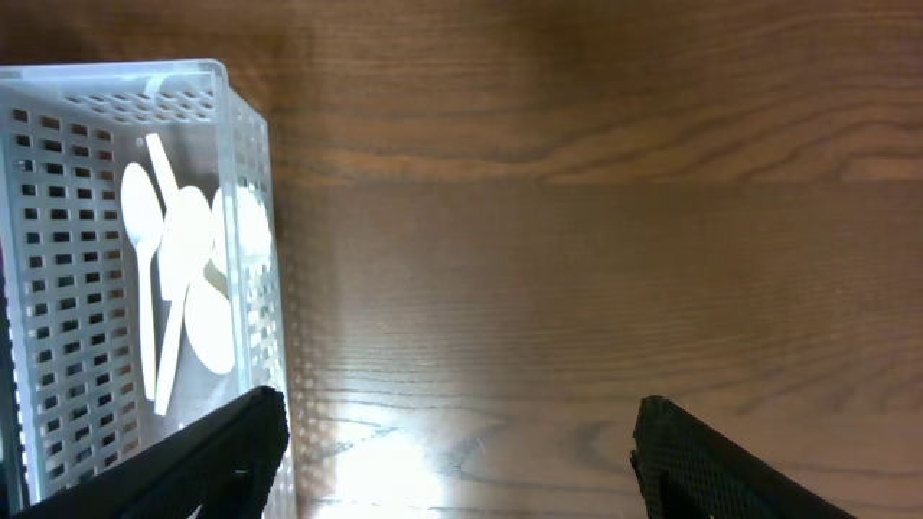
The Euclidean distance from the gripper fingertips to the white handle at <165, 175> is 0.310 m.
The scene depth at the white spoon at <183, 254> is 0.321 m.
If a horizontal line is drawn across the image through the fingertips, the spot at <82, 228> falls above it.
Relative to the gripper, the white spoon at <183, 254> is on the left.
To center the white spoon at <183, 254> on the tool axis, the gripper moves 0.190 m to the left and 0.060 m down.
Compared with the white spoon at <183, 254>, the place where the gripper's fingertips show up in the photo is lower.
